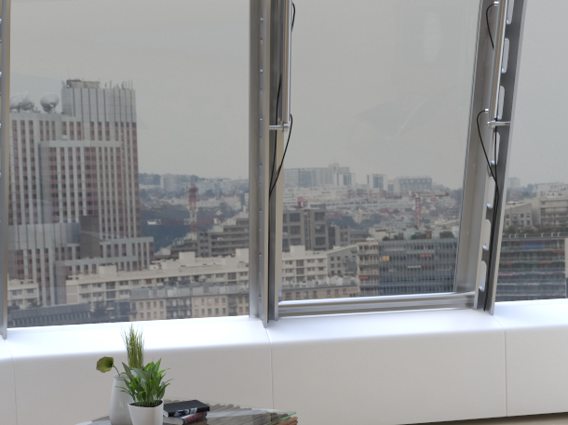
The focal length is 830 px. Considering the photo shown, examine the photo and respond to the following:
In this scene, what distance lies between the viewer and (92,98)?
5025 millimetres

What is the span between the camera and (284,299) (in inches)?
221

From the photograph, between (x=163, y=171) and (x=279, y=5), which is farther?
(x=163, y=171)

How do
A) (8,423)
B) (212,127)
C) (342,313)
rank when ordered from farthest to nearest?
(342,313) > (212,127) > (8,423)

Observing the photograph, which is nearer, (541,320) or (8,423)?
(8,423)

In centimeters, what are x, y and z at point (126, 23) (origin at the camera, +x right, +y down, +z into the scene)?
(-93, -112, 494)

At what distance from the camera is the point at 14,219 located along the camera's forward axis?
515cm

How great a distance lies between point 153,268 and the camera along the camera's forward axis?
5389mm

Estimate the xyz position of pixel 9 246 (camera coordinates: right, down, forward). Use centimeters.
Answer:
(-173, 22, 519)

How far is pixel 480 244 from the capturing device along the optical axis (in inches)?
216

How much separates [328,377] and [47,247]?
1.96 metres

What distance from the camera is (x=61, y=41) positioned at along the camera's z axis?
4.91 m

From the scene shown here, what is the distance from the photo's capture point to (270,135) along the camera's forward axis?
5231 mm

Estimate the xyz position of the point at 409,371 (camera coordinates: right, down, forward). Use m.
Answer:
(0.80, 1.02, 5.24)

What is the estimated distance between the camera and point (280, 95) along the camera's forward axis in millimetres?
4935

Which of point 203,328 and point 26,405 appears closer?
point 26,405

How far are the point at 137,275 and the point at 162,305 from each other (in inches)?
10.6

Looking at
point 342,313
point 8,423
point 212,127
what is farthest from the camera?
point 342,313

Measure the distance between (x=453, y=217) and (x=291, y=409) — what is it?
1.72 metres

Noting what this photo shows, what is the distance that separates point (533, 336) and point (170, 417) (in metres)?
2.59

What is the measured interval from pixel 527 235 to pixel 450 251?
0.57m

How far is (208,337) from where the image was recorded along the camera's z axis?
5146 millimetres

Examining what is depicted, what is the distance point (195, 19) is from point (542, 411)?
3.35 meters
